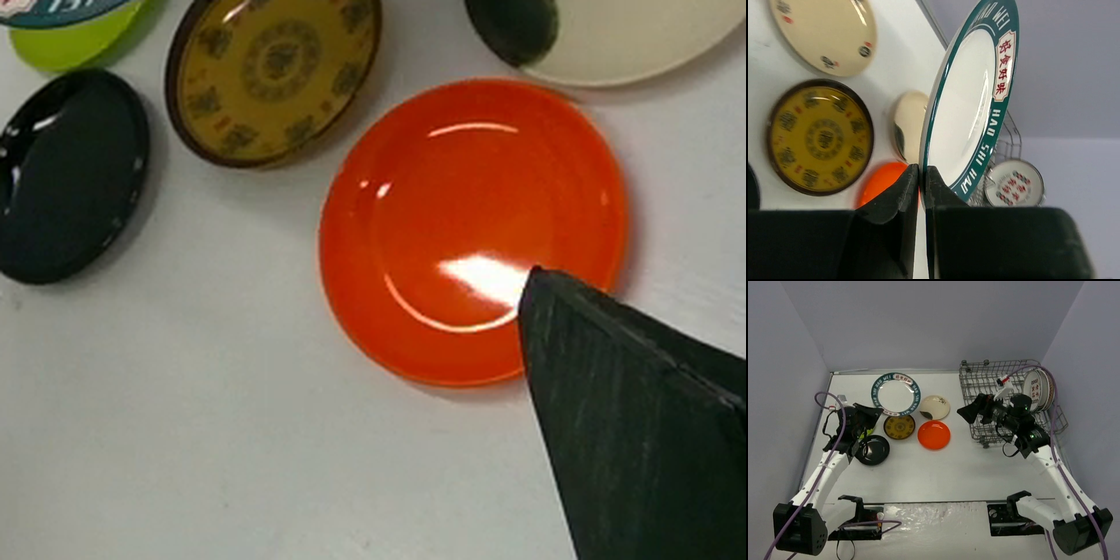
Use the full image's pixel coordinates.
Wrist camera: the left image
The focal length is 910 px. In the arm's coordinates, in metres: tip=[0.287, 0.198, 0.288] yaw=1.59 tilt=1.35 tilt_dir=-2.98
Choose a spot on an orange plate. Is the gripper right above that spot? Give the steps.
Orange plate: pixel (475, 228)
Going straight down, the gripper lands at: (633, 465)
Error right in the picture ≈ -0.053 m
Error up in the picture ≈ 0.112 m
Picture right, in the arm's axes = (cos(yaw), sin(yaw)) = (cos(1.59), sin(1.59)) = (-0.019, 1.000)
Picture up, in the arm's axes = (-sin(yaw), cos(yaw)) = (-1.000, -0.019)
Move = error right × picture right + error up × picture up = -0.053 × (-0.019, 1.000) + 0.112 × (-1.000, -0.019) = (-0.111, -0.055) m
Target = tip + move = (0.287, 0.198) + (-0.111, -0.055) = (0.176, 0.143) m
Distance to move = √((-0.111)² + (-0.055)²) = 0.124 m
Lined up (within 0.02 m)? 0.124 ≥ 0.02, so no
